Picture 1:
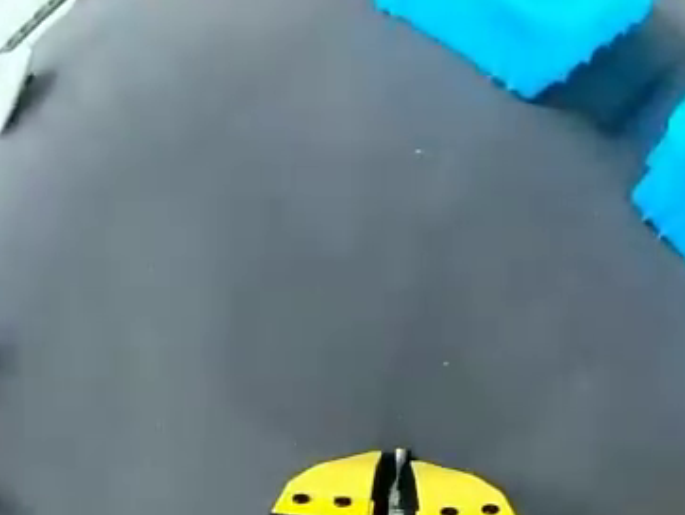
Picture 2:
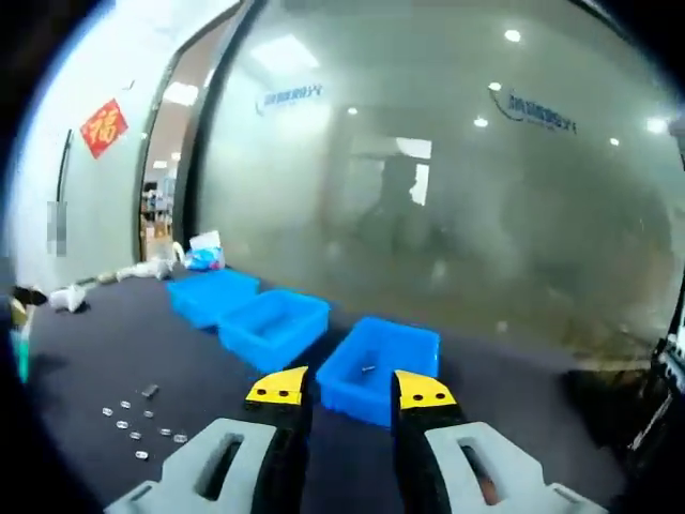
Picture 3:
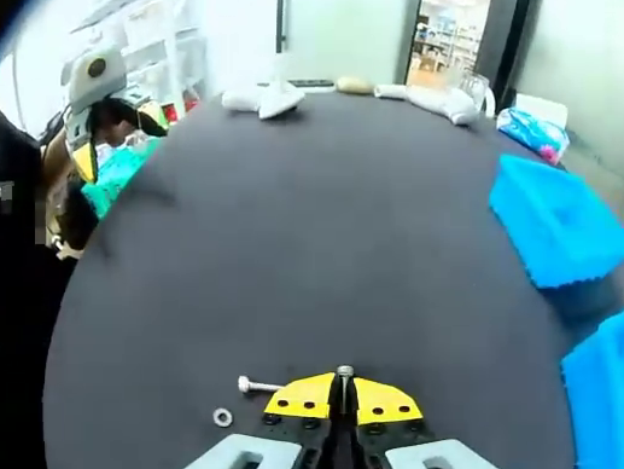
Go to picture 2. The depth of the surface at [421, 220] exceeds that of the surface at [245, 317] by 4 in.
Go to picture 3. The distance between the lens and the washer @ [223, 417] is 4 in.
